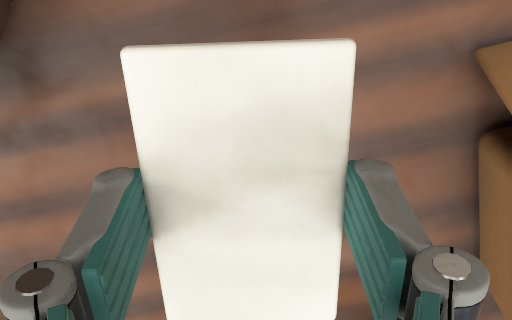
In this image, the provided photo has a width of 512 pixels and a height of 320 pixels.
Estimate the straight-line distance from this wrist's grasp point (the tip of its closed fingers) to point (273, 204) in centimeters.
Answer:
1.0

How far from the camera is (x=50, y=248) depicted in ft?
1.044

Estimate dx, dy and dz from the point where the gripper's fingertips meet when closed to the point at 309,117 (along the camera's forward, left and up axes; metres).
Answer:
(-0.008, -0.017, 0.028)

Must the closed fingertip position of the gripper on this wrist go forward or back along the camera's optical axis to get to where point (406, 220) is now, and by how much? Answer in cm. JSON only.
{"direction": "back", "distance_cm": 2.3}

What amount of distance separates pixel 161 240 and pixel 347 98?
0.071 meters

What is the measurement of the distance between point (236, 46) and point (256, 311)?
0.303 feet

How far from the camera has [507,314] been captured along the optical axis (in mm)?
289

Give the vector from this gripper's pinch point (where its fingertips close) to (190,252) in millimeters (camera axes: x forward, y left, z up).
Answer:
(14, 18, -12)

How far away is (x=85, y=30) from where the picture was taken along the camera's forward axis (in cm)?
24.5

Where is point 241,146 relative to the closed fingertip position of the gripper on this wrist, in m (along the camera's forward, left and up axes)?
(-0.004, 0.001, 0.021)

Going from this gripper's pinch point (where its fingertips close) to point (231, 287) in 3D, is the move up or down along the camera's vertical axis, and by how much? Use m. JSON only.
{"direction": "down", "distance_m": 0.025}

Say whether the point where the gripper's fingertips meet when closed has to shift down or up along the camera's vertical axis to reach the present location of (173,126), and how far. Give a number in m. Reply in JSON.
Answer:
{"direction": "up", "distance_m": 0.026}

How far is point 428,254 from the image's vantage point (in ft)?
0.331

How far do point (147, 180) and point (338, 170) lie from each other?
5.5 cm

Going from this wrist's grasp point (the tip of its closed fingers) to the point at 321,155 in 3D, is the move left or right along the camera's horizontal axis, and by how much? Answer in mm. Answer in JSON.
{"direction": "right", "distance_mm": 21}

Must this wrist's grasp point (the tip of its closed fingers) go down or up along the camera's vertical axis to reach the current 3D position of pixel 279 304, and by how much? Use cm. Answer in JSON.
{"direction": "down", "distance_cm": 3.2}

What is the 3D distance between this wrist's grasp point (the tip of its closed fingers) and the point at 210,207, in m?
0.012

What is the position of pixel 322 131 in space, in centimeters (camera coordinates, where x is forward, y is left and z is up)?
(12.9, -1.8, 0.8)

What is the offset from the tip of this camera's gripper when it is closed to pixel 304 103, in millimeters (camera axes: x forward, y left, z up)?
(-10, -16, 32)

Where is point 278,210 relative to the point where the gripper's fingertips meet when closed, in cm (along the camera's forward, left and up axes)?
(0.7, -1.0, 0.2)
